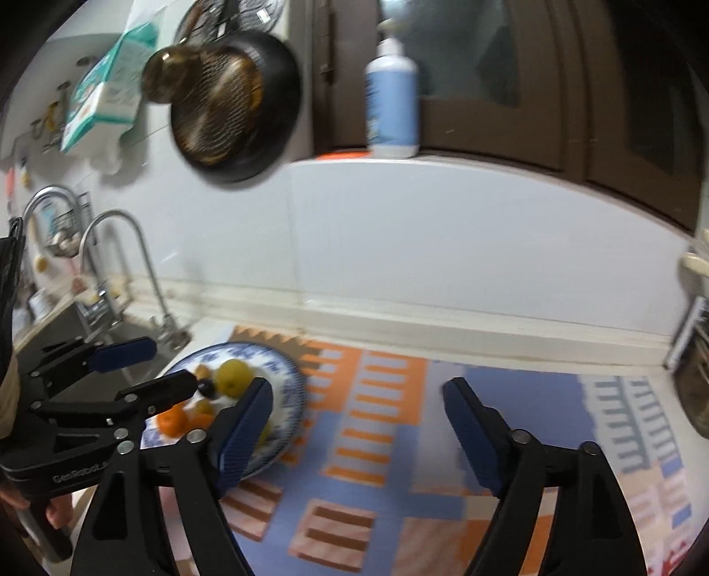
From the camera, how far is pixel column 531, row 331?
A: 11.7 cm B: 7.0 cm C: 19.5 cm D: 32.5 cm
D: 32.5 cm
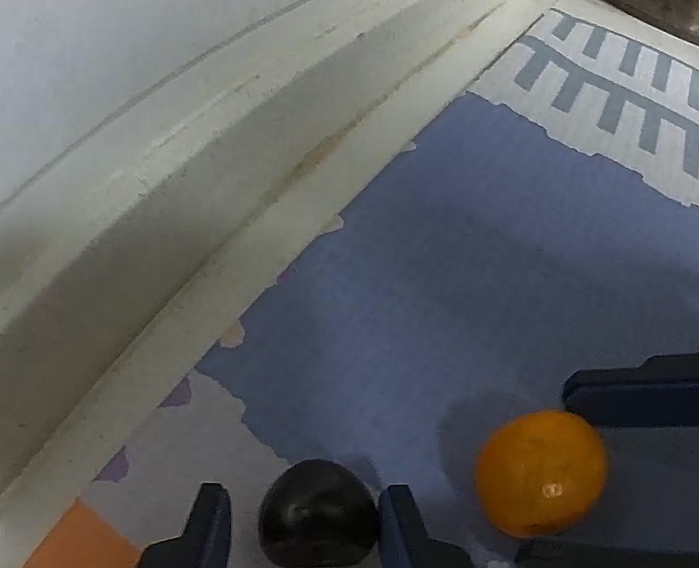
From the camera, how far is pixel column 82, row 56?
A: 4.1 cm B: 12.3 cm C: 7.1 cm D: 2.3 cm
B: 12.3 cm
